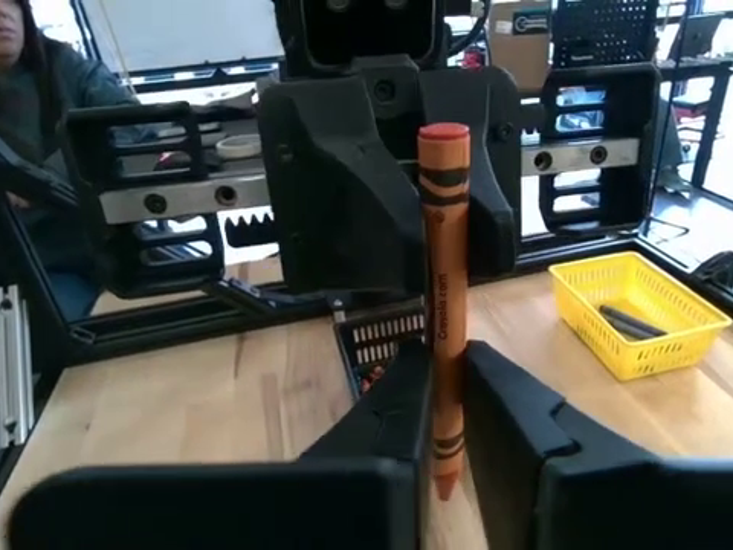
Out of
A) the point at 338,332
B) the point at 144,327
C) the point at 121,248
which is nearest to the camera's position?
the point at 121,248

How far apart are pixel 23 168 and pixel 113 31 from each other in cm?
276.1

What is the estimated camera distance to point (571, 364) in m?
0.48

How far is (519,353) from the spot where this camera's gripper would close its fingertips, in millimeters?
429

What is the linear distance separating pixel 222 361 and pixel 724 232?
2790 mm

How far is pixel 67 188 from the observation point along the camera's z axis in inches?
19.70

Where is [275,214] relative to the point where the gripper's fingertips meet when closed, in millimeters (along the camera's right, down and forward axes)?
(-44, -35, 32)

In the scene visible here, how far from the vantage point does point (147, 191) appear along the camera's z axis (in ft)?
0.49

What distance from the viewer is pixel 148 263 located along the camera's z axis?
16.5 cm

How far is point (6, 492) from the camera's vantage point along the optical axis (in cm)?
42.8

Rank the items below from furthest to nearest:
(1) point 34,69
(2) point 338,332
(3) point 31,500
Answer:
(1) point 34,69
(2) point 338,332
(3) point 31,500

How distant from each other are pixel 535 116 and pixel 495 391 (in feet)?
0.39

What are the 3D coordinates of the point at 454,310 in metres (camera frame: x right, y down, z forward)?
(0.017, 0.007, 0.093)

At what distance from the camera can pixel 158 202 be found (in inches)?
6.00

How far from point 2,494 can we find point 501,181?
48.7 centimetres

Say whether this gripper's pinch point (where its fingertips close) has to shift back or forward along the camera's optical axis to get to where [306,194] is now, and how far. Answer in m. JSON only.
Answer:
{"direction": "forward", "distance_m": 0.030}

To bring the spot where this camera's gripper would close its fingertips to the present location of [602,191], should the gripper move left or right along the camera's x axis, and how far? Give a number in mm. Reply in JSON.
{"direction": "right", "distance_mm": 68}

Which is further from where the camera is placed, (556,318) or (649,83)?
(556,318)

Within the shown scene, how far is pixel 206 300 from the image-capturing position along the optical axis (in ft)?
2.06

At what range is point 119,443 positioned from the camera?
46.1cm

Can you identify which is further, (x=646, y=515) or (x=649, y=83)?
(x=649, y=83)

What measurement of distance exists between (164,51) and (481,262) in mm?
3231

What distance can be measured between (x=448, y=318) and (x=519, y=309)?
1.680 feet

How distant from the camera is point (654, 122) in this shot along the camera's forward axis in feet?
0.52

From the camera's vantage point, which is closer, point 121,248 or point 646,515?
point 646,515

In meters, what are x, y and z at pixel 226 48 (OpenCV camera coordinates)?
(-0.801, -1.311, 2.923)

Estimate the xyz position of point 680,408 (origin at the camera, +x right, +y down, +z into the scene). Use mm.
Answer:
(280, 119, 417)
